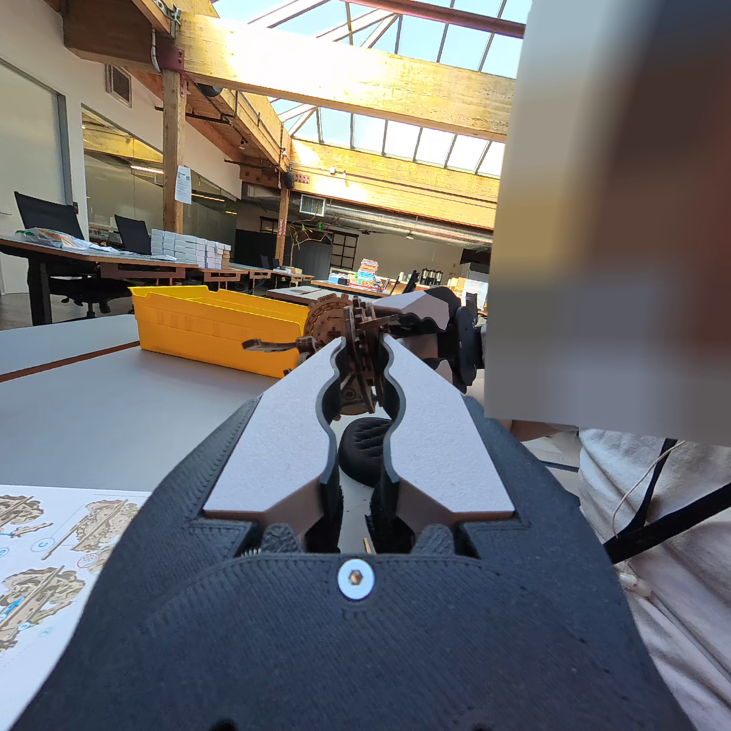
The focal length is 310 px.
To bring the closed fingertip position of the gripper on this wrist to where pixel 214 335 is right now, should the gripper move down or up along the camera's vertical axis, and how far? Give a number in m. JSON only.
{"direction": "up", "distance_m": 0.035}

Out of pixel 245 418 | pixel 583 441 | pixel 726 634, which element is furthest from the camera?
pixel 583 441

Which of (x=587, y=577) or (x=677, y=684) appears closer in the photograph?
(x=587, y=577)

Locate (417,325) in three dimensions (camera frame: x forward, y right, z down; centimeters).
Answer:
(24.0, 4.0, -3.1)

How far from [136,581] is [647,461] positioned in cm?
37.0

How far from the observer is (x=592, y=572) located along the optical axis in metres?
0.054

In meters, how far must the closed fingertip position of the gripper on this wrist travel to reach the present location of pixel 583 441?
0.339

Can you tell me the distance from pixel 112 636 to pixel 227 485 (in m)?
0.028

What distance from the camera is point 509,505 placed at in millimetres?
65

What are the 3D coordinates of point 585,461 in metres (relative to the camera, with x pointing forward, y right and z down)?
(0.343, 0.246, 0.107)

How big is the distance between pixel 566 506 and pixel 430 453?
0.030 meters

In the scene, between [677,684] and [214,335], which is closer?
[677,684]

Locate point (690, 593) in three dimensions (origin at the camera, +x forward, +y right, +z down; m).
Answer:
(0.227, 0.241, 0.169)

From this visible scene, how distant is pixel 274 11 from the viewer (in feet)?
14.858

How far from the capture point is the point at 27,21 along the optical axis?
326.3 centimetres

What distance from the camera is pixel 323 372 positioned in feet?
0.350

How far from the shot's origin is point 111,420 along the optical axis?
315 mm

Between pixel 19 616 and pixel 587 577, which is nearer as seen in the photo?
pixel 587 577

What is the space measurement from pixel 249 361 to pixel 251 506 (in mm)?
474

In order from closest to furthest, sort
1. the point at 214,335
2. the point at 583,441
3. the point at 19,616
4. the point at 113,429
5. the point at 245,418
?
the point at 245,418 < the point at 19,616 < the point at 113,429 < the point at 583,441 < the point at 214,335

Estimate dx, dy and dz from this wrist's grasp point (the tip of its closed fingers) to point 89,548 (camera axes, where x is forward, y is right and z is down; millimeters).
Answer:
(35, -168, 126)

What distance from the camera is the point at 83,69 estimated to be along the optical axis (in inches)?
152.77

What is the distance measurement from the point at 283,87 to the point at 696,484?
502.1cm

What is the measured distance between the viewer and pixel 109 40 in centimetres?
360.9

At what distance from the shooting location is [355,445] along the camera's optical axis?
0.327 meters

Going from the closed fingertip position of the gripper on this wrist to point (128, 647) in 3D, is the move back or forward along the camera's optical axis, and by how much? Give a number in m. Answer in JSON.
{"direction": "back", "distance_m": 0.110}

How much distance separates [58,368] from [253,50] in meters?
4.966
